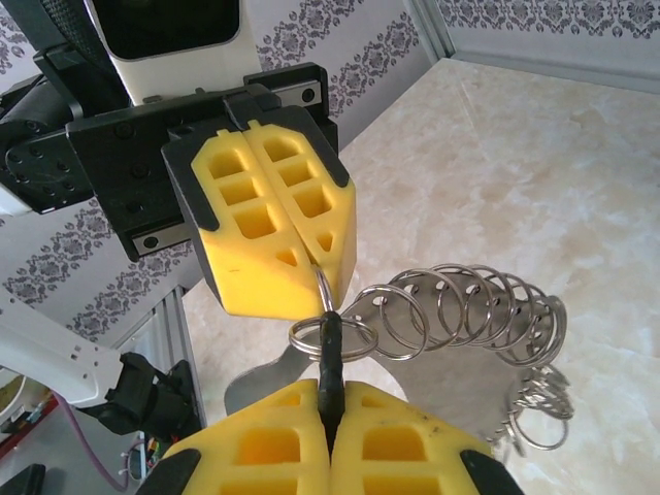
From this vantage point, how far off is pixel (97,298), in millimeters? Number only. 793
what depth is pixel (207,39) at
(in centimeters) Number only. 13.3
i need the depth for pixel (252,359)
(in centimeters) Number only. 59.3
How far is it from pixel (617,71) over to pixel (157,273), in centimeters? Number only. 83.5
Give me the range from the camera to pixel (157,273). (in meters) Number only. 0.819
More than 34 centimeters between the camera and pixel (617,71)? Yep
